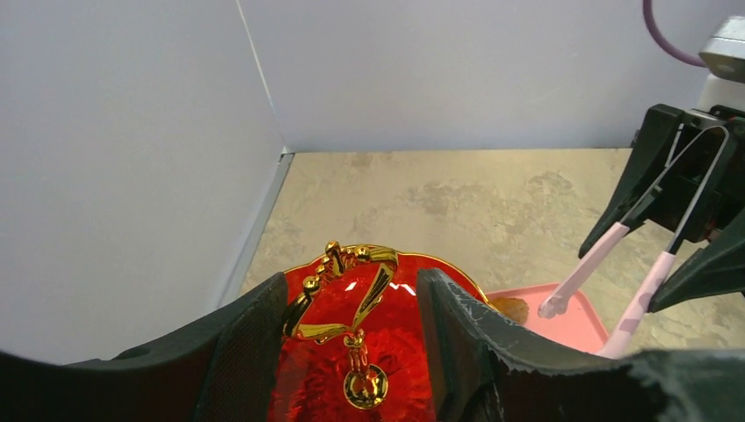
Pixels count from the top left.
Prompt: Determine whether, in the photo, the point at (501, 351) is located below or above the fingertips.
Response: below

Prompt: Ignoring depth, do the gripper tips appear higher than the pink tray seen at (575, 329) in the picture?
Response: yes

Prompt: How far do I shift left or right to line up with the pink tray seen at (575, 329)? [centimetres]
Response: 26.2 centimetres to the right

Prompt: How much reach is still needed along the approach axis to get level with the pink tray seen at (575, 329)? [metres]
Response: approx. 0.134 metres

